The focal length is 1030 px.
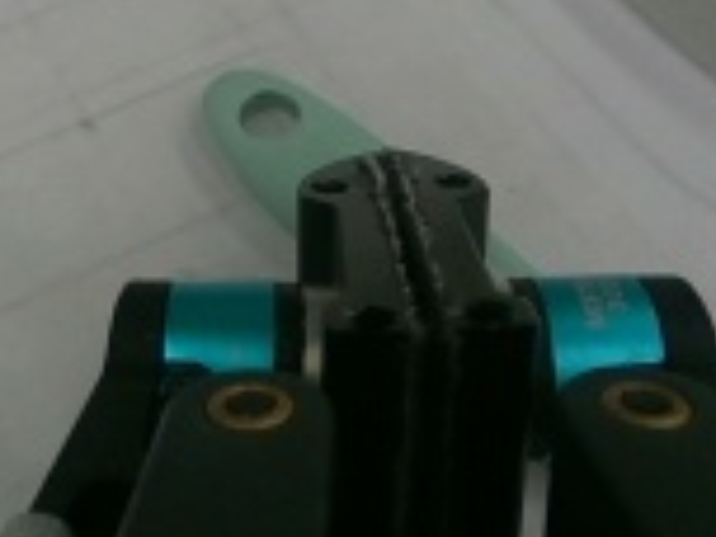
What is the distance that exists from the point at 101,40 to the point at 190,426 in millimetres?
78

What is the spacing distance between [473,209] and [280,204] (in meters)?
0.033

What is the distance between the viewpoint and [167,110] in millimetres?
125

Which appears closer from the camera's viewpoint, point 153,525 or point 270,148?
point 153,525

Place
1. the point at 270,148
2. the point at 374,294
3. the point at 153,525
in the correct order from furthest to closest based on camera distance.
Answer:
the point at 270,148 > the point at 374,294 > the point at 153,525

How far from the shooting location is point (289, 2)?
13.4cm

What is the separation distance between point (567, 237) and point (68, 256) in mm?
58

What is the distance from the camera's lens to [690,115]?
13.0cm

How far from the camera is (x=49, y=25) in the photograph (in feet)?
0.429

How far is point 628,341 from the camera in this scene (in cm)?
8.3

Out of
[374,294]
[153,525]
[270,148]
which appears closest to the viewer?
[153,525]

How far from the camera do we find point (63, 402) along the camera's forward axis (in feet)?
0.353

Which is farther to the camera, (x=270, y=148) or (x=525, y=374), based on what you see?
(x=270, y=148)

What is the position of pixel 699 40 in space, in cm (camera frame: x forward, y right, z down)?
(13.1, 4.3, -2.9)

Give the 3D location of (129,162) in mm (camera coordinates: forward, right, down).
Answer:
(122, -28, -13)

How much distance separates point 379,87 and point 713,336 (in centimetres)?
5.9

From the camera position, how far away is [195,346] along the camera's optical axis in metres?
0.083

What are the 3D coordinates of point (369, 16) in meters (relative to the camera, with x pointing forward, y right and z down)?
(0.134, 0.001, -0.033)

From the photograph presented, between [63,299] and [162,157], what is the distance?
0.84 inches

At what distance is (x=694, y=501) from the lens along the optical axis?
64 millimetres

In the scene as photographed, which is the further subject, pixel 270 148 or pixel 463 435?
pixel 270 148

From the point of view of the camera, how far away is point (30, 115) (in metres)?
0.124
